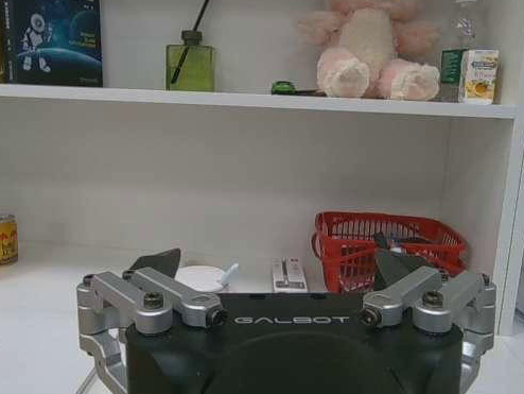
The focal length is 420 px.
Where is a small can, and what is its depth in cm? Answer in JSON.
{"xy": [4, 226], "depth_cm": 75.5}
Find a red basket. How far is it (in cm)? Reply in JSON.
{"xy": [344, 244], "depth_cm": 66.2}
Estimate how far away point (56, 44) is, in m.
0.72
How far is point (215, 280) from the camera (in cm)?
54.2
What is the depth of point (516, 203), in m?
0.58
